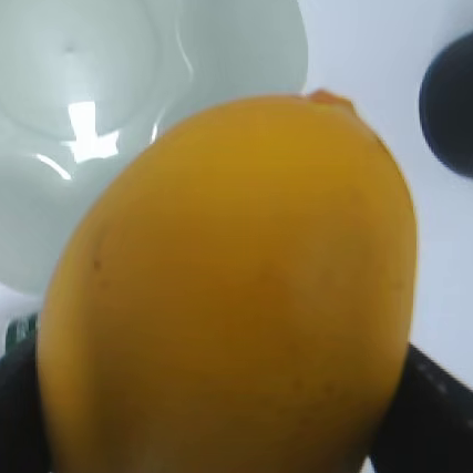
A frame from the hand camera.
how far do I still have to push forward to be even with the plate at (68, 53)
about 183 mm
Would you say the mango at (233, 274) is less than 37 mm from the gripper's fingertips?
no
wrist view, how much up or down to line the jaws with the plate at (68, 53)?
up 56 mm
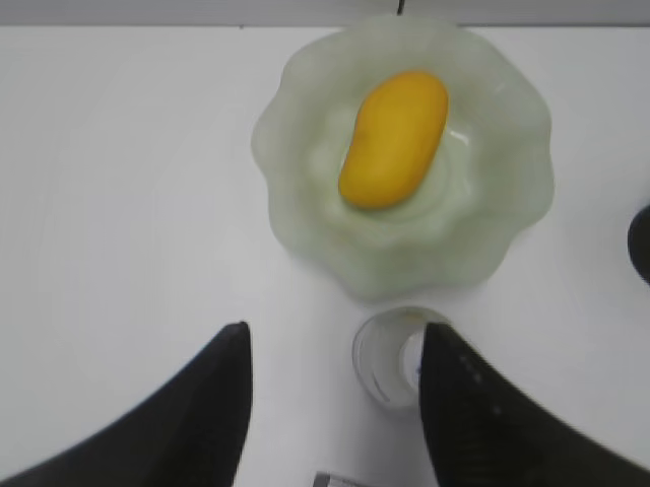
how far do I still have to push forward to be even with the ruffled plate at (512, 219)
about 215 mm
